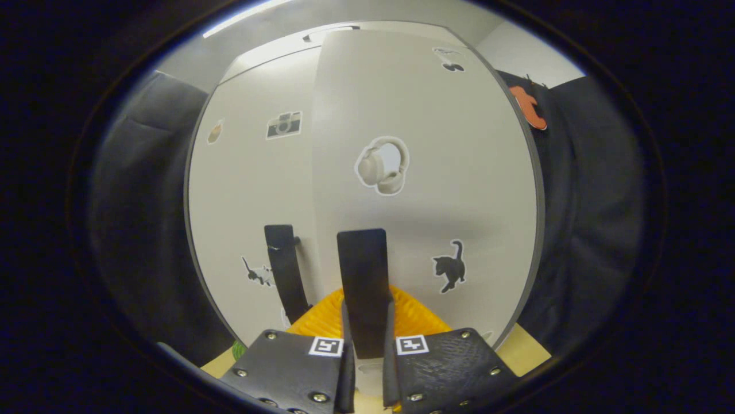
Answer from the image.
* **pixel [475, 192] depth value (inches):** 6.4
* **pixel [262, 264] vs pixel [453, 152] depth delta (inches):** 1.1
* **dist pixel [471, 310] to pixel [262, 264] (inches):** 10.5
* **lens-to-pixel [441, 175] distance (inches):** 6.5
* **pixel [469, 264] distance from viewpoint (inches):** 6.5
